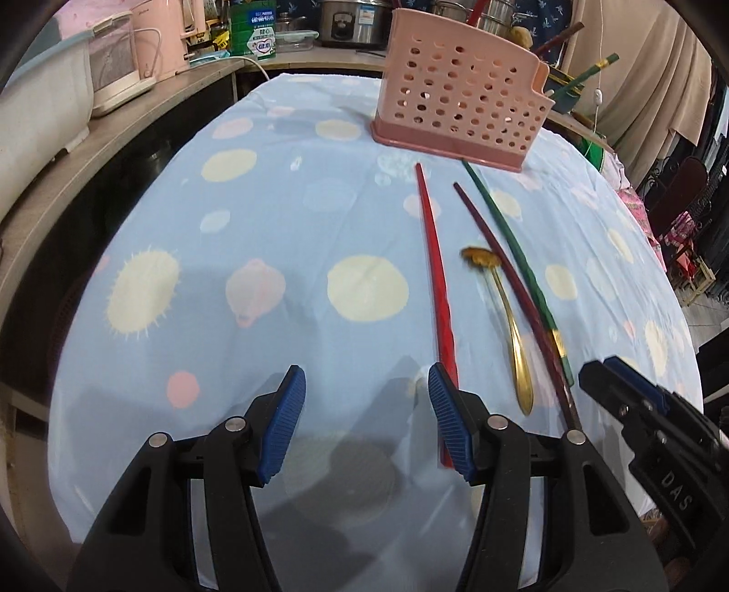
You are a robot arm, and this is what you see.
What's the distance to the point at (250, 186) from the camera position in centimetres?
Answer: 19.6 centimeters.
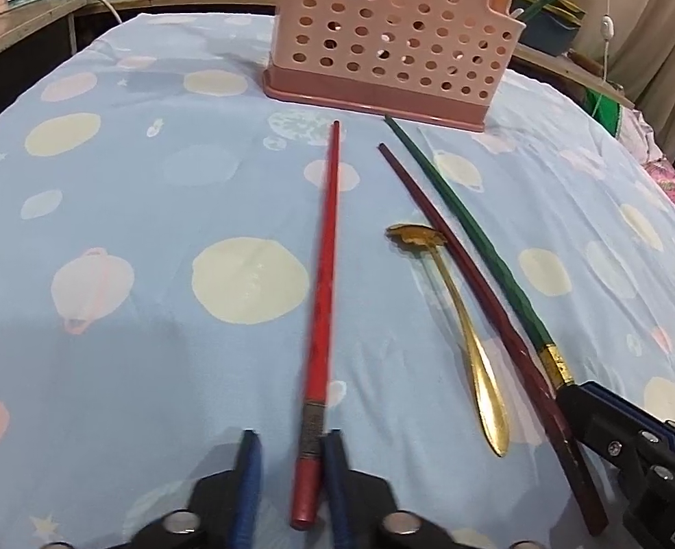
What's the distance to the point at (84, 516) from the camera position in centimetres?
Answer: 9.0 centimeters.
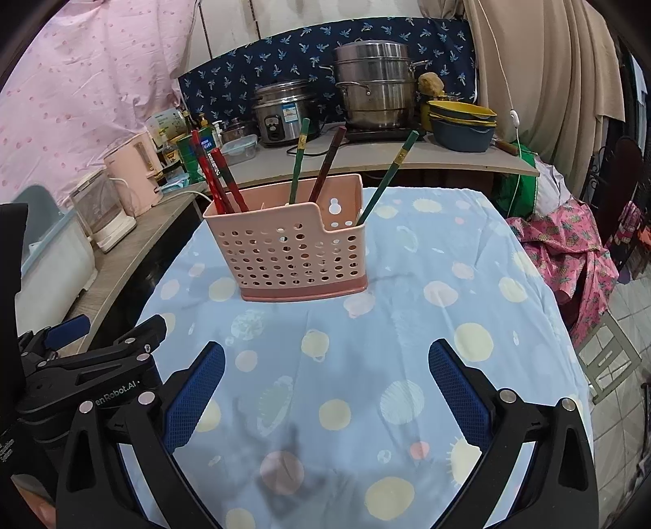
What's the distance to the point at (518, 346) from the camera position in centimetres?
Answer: 23.6 centimeters.
